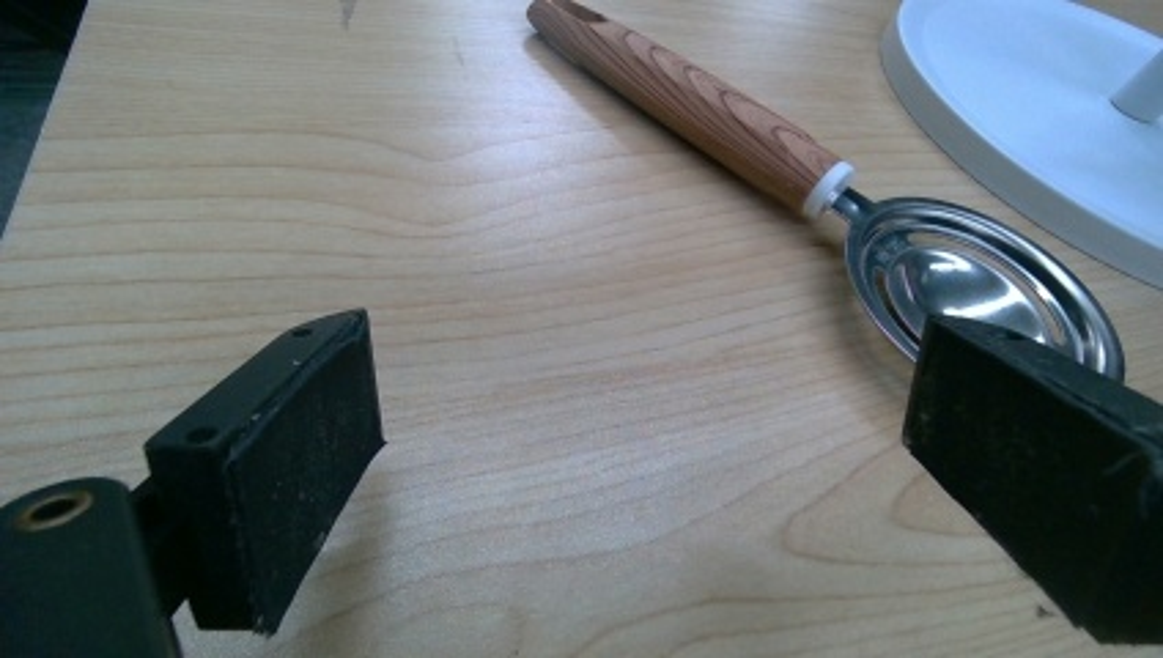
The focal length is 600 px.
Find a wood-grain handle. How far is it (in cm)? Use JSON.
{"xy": [736, 130], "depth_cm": 17.1}
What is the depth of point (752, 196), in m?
0.18
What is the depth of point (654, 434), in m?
0.13
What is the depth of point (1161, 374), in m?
0.17
